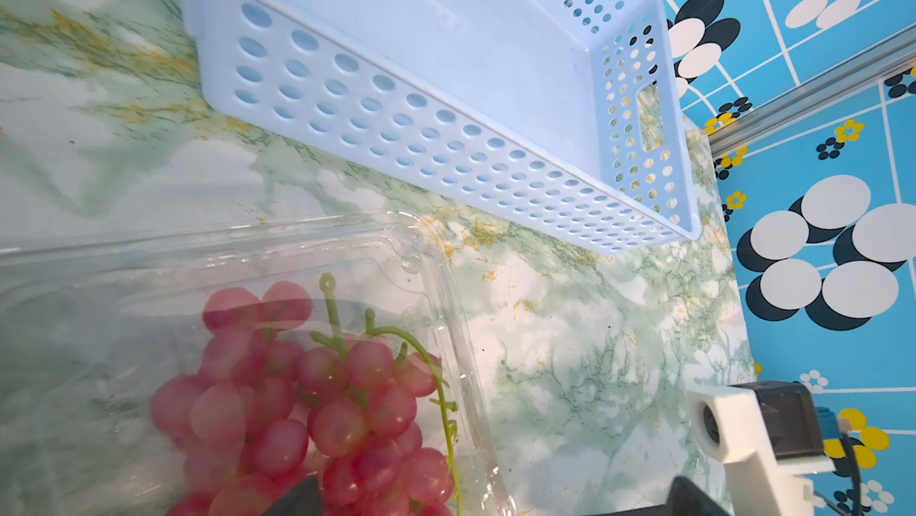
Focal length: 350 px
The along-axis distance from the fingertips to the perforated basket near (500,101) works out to 11 in.
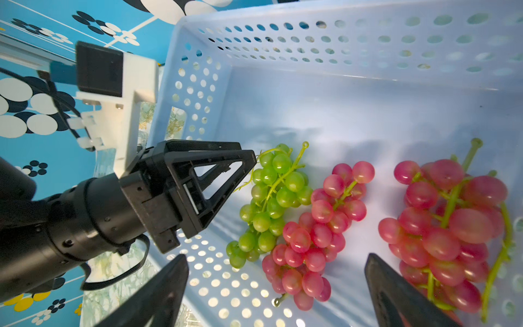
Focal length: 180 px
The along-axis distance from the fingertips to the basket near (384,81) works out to 5 in.
